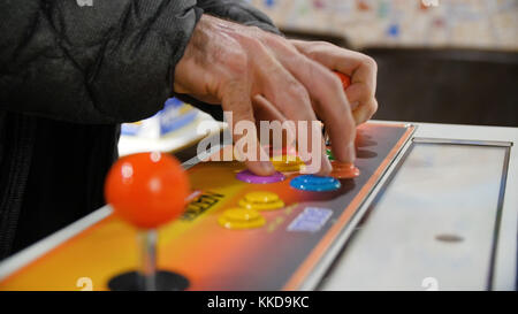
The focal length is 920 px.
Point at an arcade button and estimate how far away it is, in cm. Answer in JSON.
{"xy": [315, 183], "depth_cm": 59.6}
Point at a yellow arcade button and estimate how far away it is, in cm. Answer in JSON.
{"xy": [241, 219], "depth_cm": 53.0}
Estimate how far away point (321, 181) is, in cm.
59.7
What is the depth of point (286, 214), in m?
0.550
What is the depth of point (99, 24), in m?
0.556
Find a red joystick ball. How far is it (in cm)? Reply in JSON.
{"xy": [147, 189], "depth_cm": 40.9}
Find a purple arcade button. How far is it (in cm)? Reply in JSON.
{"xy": [259, 178], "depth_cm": 61.5}
